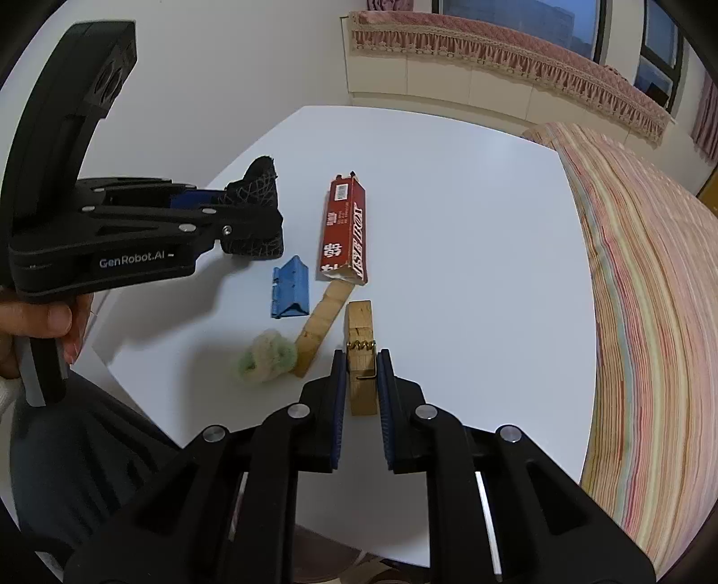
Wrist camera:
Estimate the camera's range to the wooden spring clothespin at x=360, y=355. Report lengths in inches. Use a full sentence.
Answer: The camera is separated from the wooden spring clothespin at x=360, y=355 by 4.9 inches.
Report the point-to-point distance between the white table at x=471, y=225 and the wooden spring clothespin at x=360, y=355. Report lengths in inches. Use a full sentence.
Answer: Taking depth into account, the white table at x=471, y=225 and the wooden spring clothespin at x=360, y=355 are 4.7 inches apart.
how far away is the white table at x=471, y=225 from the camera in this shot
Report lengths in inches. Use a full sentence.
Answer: From the lens, the white table at x=471, y=225 is about 6.9 inches away.
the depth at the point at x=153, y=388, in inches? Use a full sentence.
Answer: The camera is separated from the point at x=153, y=388 by 5.0 inches.
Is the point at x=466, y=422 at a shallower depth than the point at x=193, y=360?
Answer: yep
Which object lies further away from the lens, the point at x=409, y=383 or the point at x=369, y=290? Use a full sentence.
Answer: Seen from the camera, of the point at x=409, y=383 and the point at x=369, y=290 the further one is the point at x=369, y=290.
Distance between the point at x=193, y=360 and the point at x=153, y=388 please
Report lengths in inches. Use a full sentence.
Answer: A straight line from the point at x=193, y=360 to the point at x=153, y=388 would be 1.4 inches long.
